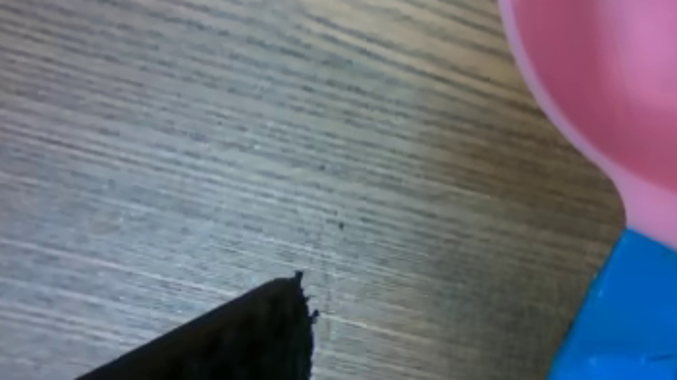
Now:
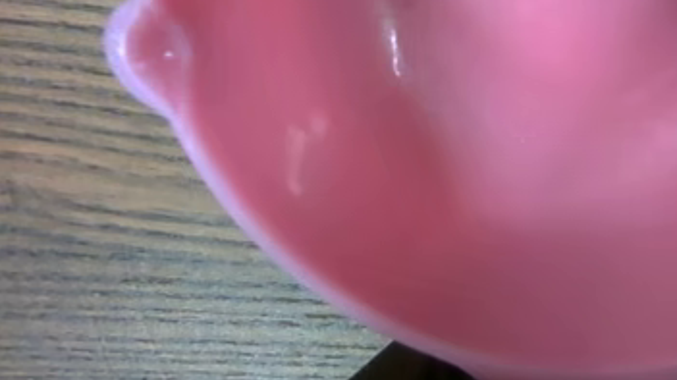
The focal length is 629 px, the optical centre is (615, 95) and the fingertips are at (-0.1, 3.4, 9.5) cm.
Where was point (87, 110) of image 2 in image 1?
out of view
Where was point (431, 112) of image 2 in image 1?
[608, 1]
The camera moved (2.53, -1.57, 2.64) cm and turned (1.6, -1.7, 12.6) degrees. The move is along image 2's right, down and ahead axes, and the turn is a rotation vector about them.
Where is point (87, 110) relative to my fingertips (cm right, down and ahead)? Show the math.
Same point in image 1: out of view, so can't triangulate
Depth by eye ≈ 9.0 cm
Right of the camera = (x - centre x) × depth / focal length = (87 - 615) × 9.0 / 629 = -7.6 cm
Down from the camera = (y - centre y) × depth / focal length = (110 - 95) × 9.0 / 629 = 0.2 cm
Offset = (right, down, depth) - fingertips = (-7.6, 0.2, 9.0) - (-0.1, 3.4, 9.5) = (-7.5, -3.2, -0.5) cm
Between the fingers? no
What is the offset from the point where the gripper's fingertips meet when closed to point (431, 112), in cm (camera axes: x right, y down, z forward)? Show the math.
Same point in image 1: (608, 1)
Lens distortion: small
Without the rotation = (608, 1) rotated by (-1.6, 1.7, -12.6) degrees = (608, 21)
Disparity in x = 608 - 431 = 177 px
Pixels from centre = 608 - 615 = -7 px
Depth = (focal length × move right - pixels from centre × move ahead) / disparity = (629 × 2.53 - (-7) × 2.64) / 177 = (1591.37 - (-18.48)) / 177 = 1609.85 / 177 = 9.1 cm
Right of the camera = (x - centre x) × depth / focal length = (431 - 615) × 9.1 / 629 = -2.7 cm
Down from the camera = (y - centre y) × depth / focal length = (112 - 95) × 9.1 / 629 = 0.2 cm
Offset = (right, down, depth) - fingertips = (-2.7, 0.2, 9.1) - (-0.1, 3.4, 9.5) = (-2.6, -3.2, -0.4) cm
Between the fingers? no
